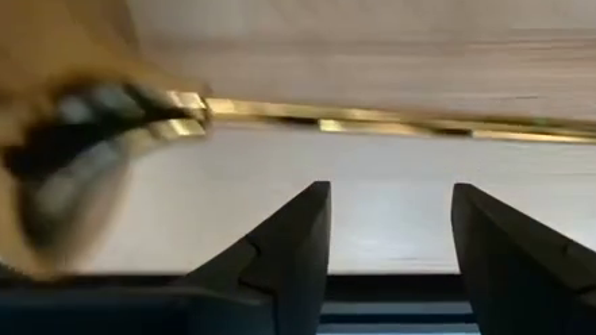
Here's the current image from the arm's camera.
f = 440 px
the candle stick holder @ (x=438, y=127) left/right of gripper - Right.
Own-frame vertical gripper shift toward the candle stick holder @ (x=438, y=127) - Up.
